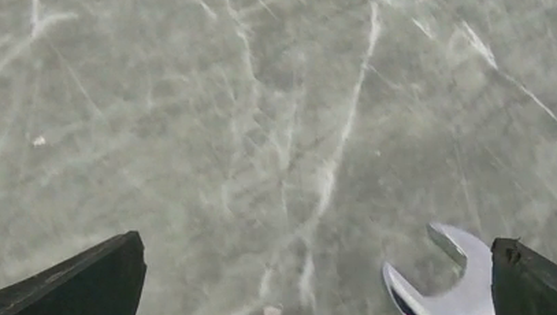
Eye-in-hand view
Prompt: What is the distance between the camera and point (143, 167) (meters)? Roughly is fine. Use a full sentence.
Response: In this image, the depth of point (143, 167) is roughly 0.26 m.

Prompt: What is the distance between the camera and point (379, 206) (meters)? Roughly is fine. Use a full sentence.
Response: In this image, the depth of point (379, 206) is roughly 0.24 m.

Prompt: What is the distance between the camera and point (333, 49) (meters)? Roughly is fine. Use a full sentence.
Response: In this image, the depth of point (333, 49) is roughly 0.29 m.

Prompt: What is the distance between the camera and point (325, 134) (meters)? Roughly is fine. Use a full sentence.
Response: In this image, the depth of point (325, 134) is roughly 0.26 m.

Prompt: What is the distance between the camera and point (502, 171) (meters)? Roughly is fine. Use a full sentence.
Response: In this image, the depth of point (502, 171) is roughly 0.24 m.

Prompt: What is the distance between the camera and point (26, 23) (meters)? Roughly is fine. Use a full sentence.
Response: In this image, the depth of point (26, 23) is roughly 0.32 m.

